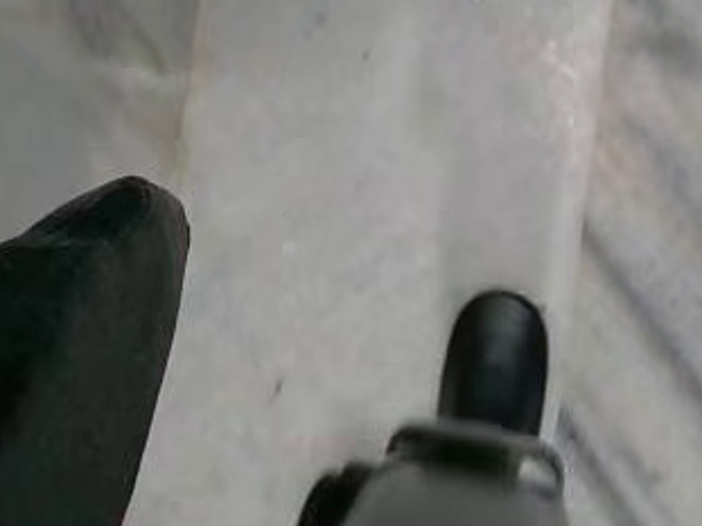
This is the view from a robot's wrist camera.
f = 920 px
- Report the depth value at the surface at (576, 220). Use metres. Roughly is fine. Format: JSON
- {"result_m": 0.62}
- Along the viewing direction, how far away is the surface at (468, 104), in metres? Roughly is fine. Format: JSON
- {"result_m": 0.63}
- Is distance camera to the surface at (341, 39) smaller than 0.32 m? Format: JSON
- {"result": false}
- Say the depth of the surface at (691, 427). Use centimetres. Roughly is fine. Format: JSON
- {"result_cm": 61}
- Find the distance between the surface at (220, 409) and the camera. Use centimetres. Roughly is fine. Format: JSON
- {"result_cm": 66}
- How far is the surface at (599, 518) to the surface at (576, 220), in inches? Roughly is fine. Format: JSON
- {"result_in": 8}
